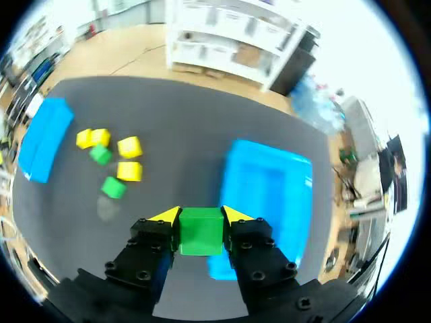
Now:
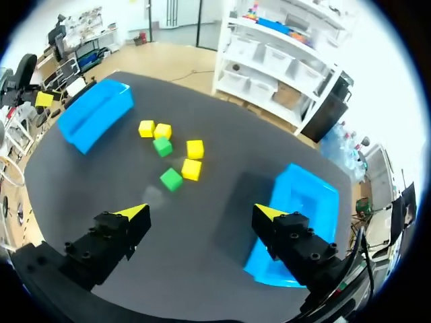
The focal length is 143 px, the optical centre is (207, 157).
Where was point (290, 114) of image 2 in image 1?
[254, 72]
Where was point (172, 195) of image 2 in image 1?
[120, 201]
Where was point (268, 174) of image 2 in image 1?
[219, 153]
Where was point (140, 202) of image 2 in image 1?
[97, 216]
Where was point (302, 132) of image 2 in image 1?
[268, 88]
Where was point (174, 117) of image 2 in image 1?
[109, 115]
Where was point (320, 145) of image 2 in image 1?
[291, 97]
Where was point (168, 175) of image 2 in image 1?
[108, 184]
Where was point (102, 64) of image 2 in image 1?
[56, 71]
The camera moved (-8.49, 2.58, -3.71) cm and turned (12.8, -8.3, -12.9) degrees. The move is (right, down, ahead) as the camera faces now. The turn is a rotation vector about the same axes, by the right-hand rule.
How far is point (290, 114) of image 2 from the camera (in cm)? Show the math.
In image 1: (254, 72)
Lens distortion: too large to triangulate
Estimated depth ≈ 133.8 cm
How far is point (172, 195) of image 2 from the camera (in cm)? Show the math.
In image 1: (120, 201)
Lens distortion: too large to triangulate
Estimated depth ≈ 26.5 cm
